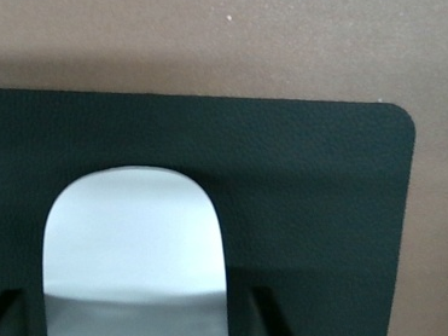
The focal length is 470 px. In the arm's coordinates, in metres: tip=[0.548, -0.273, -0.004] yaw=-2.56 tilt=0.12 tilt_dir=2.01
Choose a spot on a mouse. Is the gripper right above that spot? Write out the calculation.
Mouse: pixel (134, 281)
Where the gripper would land: (138, 304)
Offset right in the image ~ 0.001 m
Offset up in the image ~ 0.017 m
Image right, in the arm's axes = (cos(yaw), sin(yaw)) = (cos(-2.56), sin(-2.56)) = (-0.836, -0.549)
Image up, in the arm's axes = (-sin(yaw), cos(yaw)) = (0.549, -0.836)
Move = offset right * image right + offset up * image up = 0.001 * (-0.836, -0.549) + 0.017 * (0.549, -0.836) = (0.008, -0.015) m
Target = tip + move = (0.548, -0.273) + (0.008, -0.015) = (0.556, -0.288) m
Length of the move = sqrt(0.008**2 + (-0.015)**2) = 0.017 m
Lined up (within 0.02 m)? 0.017 < 0.02, so yes
